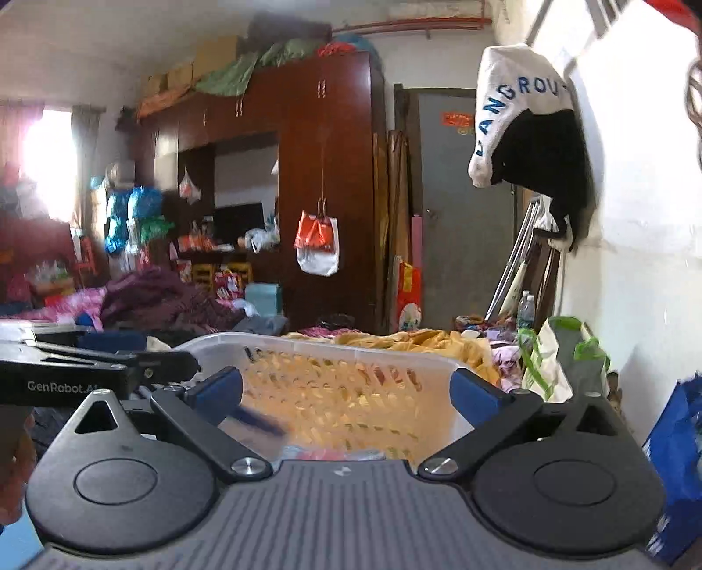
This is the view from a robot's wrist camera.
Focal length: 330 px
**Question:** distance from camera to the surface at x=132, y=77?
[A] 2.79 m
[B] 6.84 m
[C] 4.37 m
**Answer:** [A] 2.79 m

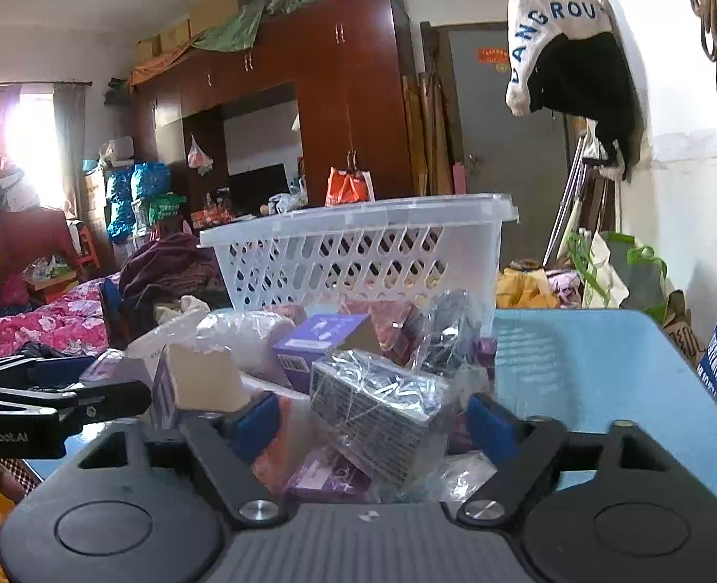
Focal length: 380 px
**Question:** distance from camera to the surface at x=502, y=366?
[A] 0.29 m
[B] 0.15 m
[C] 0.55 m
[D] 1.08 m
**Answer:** [A] 0.29 m

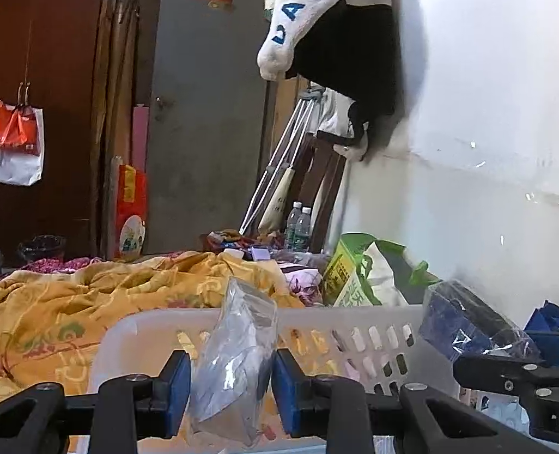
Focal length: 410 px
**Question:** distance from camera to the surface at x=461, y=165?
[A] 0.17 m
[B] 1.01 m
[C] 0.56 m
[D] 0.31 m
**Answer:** [B] 1.01 m

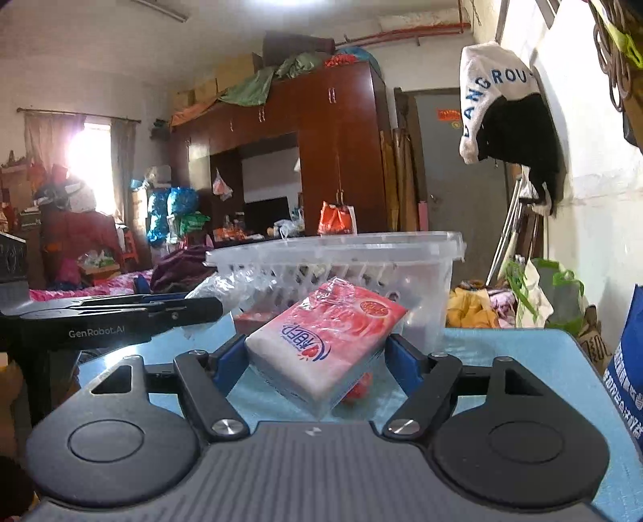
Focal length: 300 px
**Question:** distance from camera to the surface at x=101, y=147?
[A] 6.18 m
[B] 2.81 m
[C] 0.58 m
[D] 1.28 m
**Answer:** [B] 2.81 m

